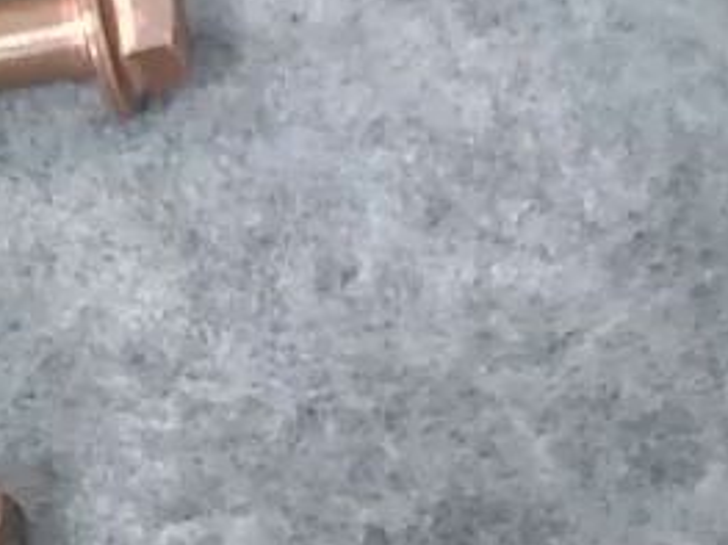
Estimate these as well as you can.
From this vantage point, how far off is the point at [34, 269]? 14.4 cm
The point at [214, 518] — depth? 13.8 cm
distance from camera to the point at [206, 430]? 14.1 cm
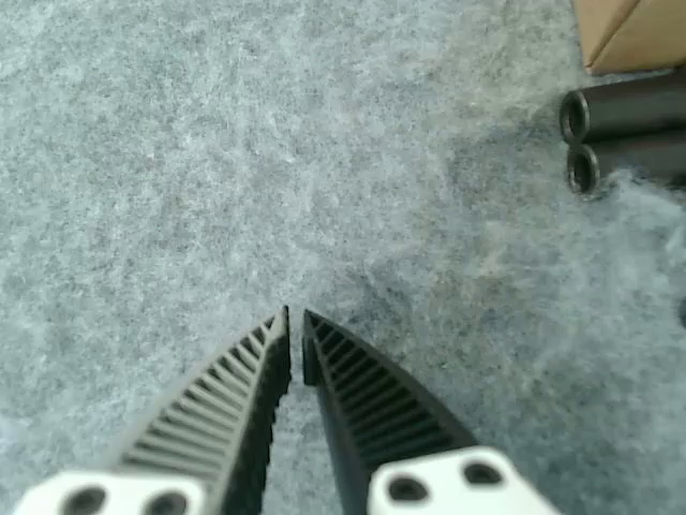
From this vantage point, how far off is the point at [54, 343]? 15.3 cm
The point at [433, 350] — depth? 13.5 cm
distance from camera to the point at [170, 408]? 9.3 cm
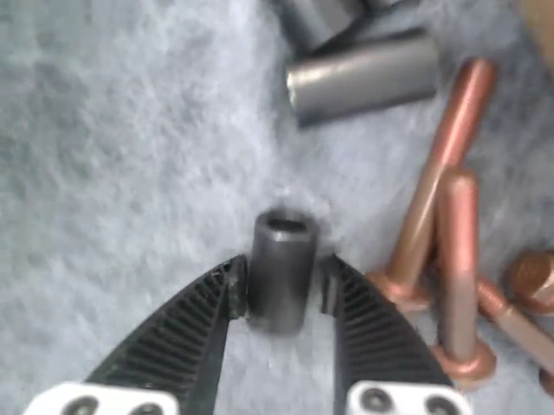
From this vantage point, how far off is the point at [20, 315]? 13.0 cm
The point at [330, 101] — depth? 9.6 cm
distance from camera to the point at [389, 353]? 8.8 cm
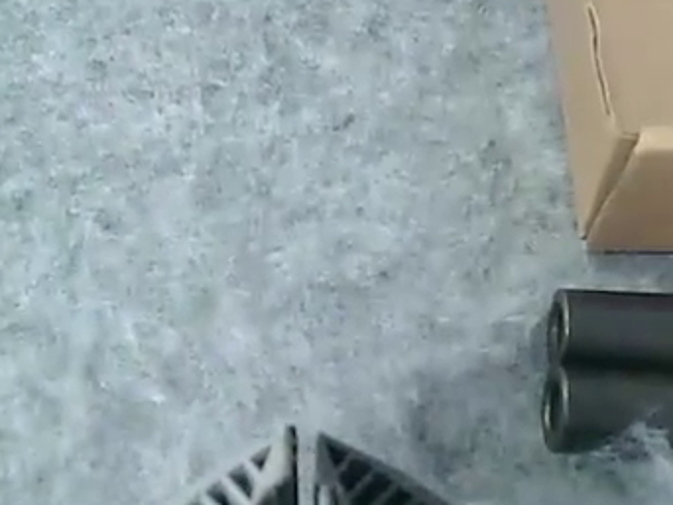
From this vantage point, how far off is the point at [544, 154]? 20.5 cm
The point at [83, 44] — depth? 22.6 cm
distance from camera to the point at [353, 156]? 20.7 cm
